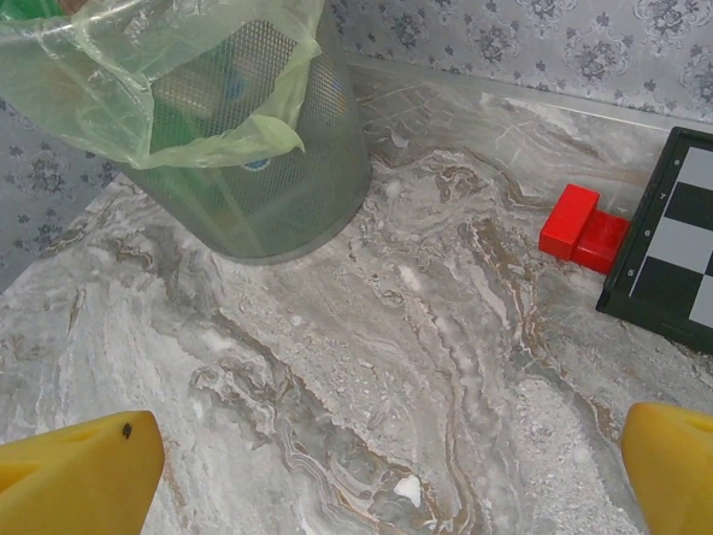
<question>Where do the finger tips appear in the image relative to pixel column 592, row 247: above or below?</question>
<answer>below</answer>
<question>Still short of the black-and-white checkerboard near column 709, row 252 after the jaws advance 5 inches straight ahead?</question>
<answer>yes</answer>
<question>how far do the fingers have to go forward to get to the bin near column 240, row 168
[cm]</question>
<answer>approximately 27.7 centimeters</answer>
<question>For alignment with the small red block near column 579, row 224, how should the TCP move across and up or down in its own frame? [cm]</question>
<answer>right: 16.5 centimeters and down: 7.7 centimeters</answer>
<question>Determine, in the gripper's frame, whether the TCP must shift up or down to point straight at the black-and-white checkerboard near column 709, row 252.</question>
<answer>down</answer>
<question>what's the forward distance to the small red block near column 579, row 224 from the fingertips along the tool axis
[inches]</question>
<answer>approximately 11.9 inches</answer>
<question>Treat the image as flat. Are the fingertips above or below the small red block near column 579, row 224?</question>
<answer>below</answer>
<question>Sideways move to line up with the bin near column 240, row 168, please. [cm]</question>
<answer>left: 11.0 centimeters</answer>
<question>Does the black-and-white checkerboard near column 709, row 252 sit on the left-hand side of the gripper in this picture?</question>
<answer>no</answer>
